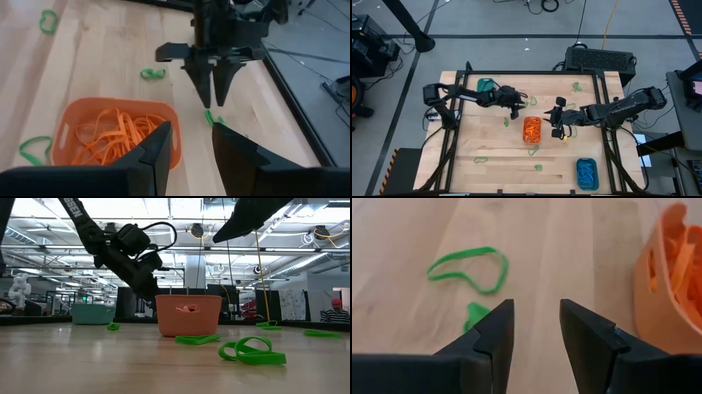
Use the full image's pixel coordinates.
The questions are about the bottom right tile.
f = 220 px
The lateral correction needed for the orange basket at (680, 285) is to the right.
Measured along the approach axis, the fingertips are short of the orange basket at (680, 285) by 3.5 centimetres.
